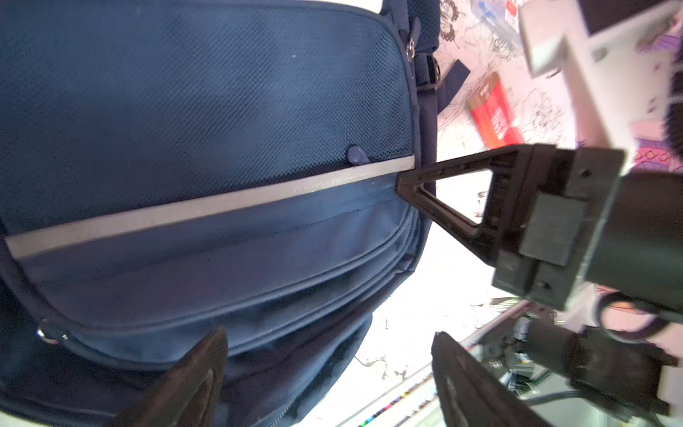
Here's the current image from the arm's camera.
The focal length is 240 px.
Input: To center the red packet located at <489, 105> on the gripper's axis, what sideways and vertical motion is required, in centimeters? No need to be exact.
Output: It's 23 centimeters to the right and 6 centimeters up in the gripper's frame.
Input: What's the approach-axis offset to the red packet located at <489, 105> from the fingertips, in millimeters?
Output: Around 301 millimeters to go.
